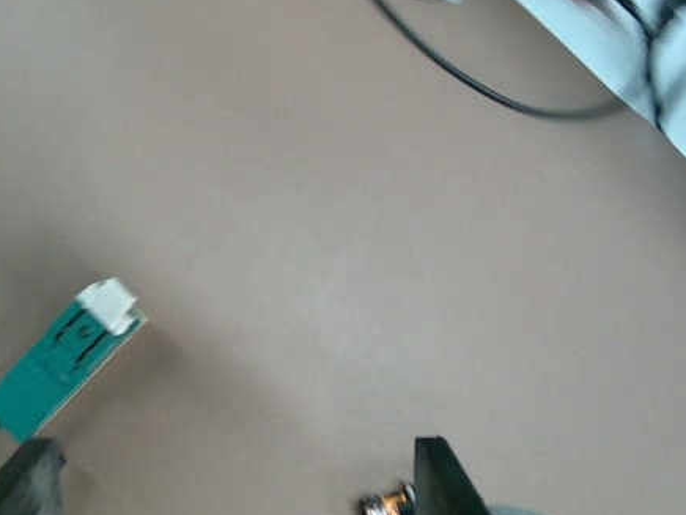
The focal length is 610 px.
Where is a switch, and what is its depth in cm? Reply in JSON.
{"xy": [65, 356], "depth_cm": 42.3}
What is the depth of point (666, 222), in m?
0.499
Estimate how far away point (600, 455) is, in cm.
47.8
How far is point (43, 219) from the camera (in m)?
0.467
